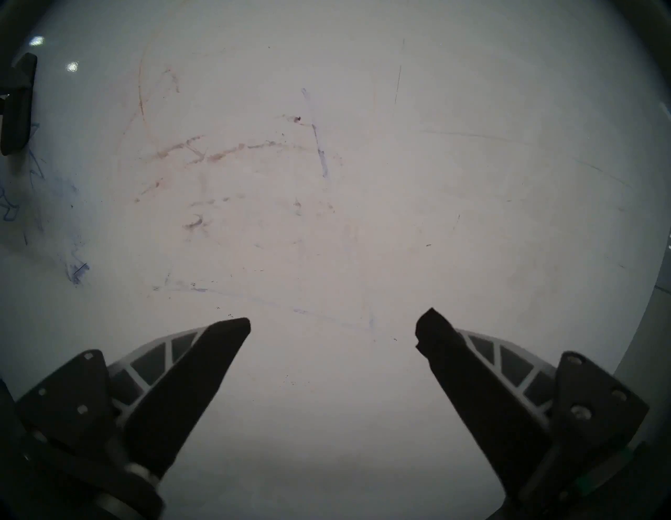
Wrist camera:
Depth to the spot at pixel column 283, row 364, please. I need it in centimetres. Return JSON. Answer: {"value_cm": 26.5}
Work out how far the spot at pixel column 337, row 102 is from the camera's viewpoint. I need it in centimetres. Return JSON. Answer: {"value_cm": 19.1}
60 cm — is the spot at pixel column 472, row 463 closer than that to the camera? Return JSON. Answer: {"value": true}
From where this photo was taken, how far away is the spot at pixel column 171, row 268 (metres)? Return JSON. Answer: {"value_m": 0.230}
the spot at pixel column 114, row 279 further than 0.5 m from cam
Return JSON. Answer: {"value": false}
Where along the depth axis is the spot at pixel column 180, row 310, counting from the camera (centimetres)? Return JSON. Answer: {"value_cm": 24.4}
